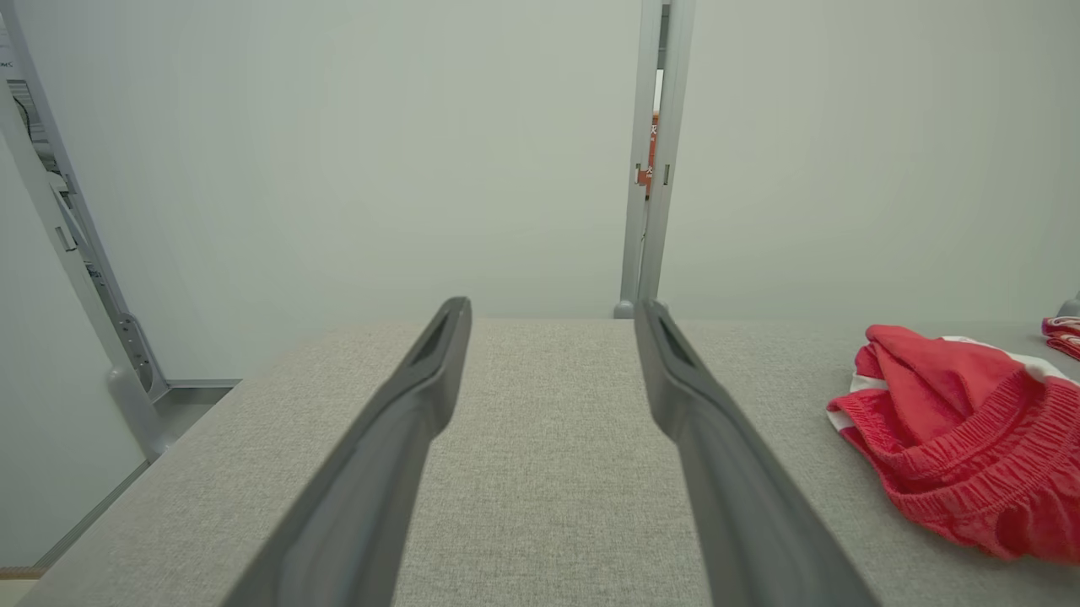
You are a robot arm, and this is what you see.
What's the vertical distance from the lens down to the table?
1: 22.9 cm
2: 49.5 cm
1
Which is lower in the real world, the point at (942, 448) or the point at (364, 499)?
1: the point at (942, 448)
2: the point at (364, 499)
1
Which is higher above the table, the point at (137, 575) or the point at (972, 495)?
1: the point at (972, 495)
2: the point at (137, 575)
1
